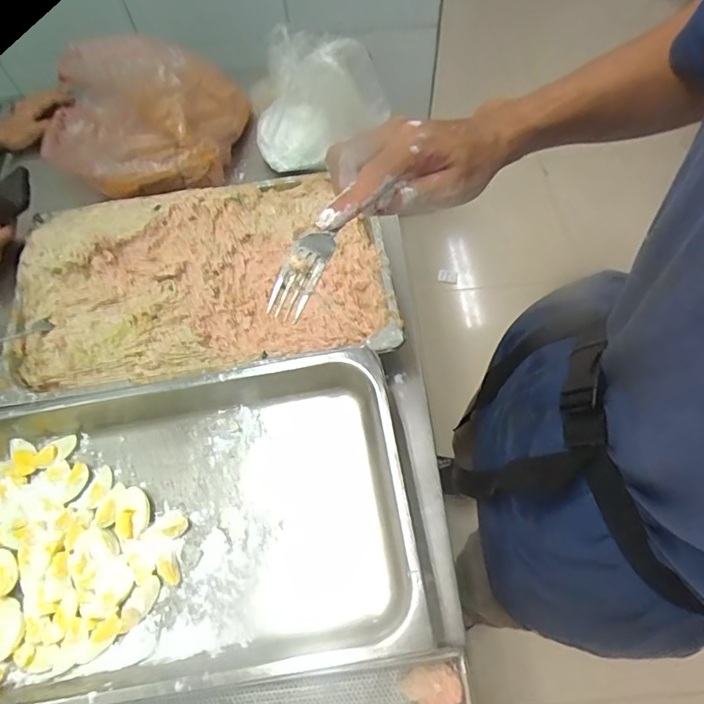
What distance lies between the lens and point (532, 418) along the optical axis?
0.435 meters

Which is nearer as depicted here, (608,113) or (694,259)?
(694,259)

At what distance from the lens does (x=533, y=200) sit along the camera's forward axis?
5.667 feet

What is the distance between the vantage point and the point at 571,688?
1.127 metres

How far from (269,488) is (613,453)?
1.291ft

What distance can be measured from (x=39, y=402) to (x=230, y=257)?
314mm

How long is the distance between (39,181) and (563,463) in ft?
2.978

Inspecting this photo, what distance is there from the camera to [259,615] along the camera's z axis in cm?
53.6

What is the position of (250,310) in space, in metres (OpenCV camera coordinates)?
(-0.143, -0.059, 0.684)

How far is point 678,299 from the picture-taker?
0.246m

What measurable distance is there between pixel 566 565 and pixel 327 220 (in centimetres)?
32.6

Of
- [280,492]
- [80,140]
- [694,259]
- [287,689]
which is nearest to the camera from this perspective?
[694,259]

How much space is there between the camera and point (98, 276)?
692 mm

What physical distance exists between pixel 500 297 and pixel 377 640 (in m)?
1.591

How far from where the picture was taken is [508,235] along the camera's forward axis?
1.755 metres

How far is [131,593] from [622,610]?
487mm

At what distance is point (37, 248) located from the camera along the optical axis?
0.704 metres

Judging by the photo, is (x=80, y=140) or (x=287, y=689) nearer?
(x=287, y=689)

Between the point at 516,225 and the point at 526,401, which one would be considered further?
the point at 516,225

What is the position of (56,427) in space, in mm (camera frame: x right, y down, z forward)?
(-386, 99, 629)

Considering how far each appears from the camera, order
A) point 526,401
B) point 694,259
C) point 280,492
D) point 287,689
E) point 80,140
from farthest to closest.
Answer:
point 80,140
point 280,492
point 287,689
point 526,401
point 694,259

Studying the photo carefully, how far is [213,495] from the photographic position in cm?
59.5

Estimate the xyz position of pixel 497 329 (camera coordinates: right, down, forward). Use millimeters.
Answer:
(571, -87, 1898)
